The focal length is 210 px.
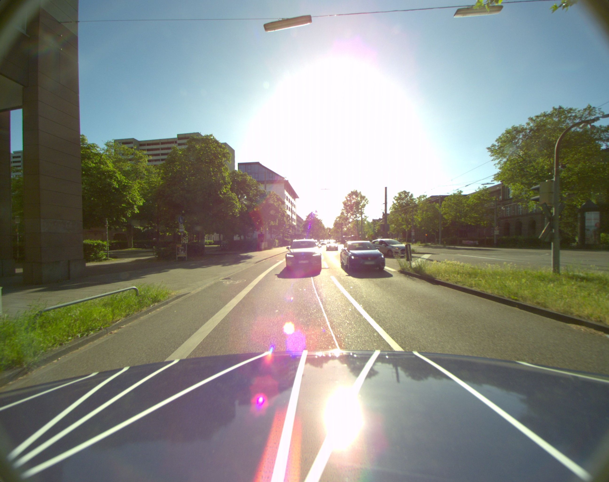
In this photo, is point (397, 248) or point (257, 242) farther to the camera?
point (257, 242)

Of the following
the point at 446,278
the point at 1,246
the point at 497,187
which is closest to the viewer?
the point at 446,278

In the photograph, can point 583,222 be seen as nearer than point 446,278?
No

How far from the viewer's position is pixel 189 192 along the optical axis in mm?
17179

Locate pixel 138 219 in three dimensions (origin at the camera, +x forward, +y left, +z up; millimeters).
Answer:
(26717, 20941, 2993)

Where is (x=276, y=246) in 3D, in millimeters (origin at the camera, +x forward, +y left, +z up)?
(41077, 5636, -505)

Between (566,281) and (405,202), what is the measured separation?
138ft

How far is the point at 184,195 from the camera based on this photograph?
15.8 metres

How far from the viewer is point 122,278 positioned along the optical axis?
30.7 feet

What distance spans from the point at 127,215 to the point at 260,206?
45.1ft

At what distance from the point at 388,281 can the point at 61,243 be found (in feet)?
40.0

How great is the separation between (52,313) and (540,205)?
44.3 feet

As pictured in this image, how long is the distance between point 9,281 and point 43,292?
4.38m

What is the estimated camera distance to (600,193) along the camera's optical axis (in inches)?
1161

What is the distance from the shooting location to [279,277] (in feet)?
32.9

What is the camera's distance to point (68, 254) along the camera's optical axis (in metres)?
8.09

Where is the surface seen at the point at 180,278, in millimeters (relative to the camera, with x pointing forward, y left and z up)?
(9847, 5771, -1601)

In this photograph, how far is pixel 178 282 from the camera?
897 cm

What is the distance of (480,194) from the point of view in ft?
120

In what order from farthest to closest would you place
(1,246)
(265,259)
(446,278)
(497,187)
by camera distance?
1. (497,187)
2. (265,259)
3. (1,246)
4. (446,278)

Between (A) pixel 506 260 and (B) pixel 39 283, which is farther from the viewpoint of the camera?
(A) pixel 506 260

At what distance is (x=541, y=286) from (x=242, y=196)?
85.4 feet

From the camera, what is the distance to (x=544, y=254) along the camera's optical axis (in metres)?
15.6
